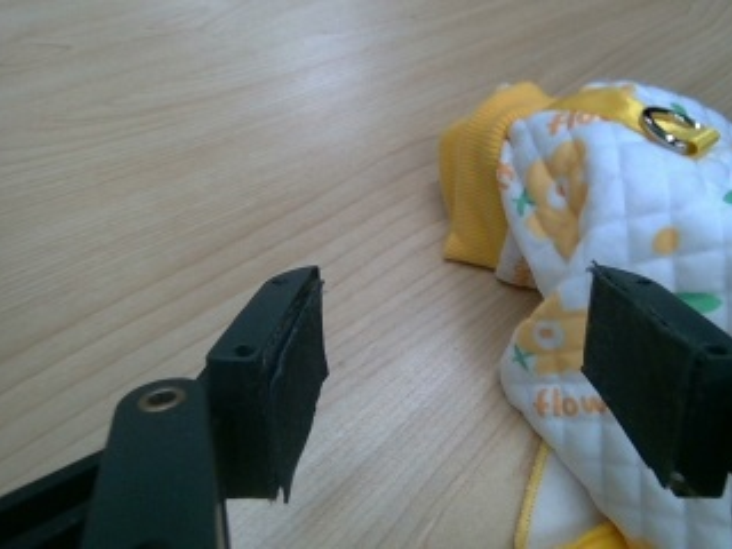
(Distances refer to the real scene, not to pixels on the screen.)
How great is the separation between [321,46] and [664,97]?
18.5cm

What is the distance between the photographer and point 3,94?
23.9cm

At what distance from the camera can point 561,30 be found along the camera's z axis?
0.298 meters

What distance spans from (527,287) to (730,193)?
8.2 cm

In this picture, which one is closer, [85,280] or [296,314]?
[296,314]

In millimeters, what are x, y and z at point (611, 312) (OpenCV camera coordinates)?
(45, 7, 87)

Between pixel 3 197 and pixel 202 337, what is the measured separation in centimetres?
10.4

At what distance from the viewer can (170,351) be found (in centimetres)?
17.4

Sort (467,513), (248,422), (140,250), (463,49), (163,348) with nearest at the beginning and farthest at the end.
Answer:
(248,422), (467,513), (163,348), (140,250), (463,49)

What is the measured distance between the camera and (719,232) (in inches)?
4.64

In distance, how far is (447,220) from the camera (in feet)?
0.693

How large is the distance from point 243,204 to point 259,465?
15.3 cm

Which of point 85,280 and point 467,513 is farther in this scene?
point 85,280

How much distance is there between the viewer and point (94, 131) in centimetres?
22.9

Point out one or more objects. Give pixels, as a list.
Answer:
- metal ring (669,124)

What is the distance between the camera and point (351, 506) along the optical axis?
0.488ft

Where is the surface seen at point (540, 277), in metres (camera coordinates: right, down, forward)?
(0.053, 0.001, 0.147)

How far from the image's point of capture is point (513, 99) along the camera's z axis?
0.171m
